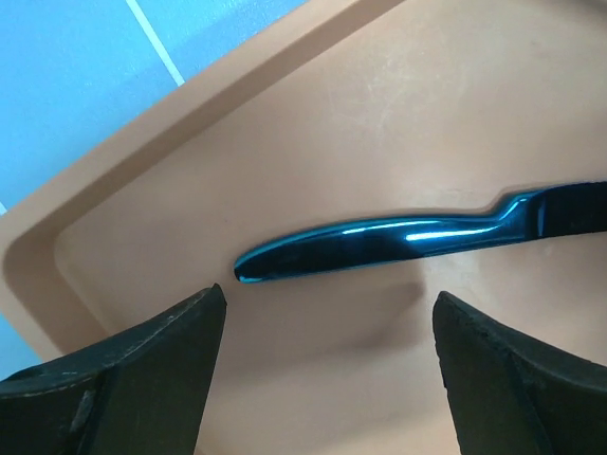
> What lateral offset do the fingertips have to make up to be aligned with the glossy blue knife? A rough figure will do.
Measured sideways from the fingers, the position of the glossy blue knife is 4 inches right.
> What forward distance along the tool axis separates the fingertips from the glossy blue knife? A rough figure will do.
Along where the gripper points, the separation between its tips and the glossy blue knife is 1 inch.
